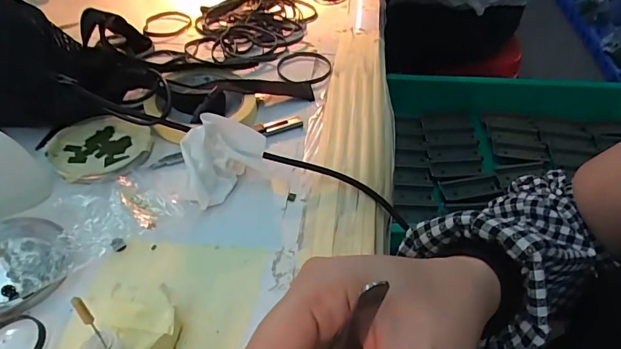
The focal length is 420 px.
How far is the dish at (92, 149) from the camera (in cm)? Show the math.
Edges: (52, 165), (150, 129)
Real size: about 9.0 cm
Size in the image = sqrt((150 - 52)^2 + (165 - 129)^2) = 104 px
Depth = focal length * real size / size in the image = 420 * 9.0 / 104 = 36.3 cm
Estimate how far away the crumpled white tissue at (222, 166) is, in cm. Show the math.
Edges: (205, 113), (205, 209)
Real size: about 7.6 cm
Size in the image = 209 - 113 = 96 px
Depth = focal length * real size / size in the image = 420 * 7.6 / 96 = 33.2 cm
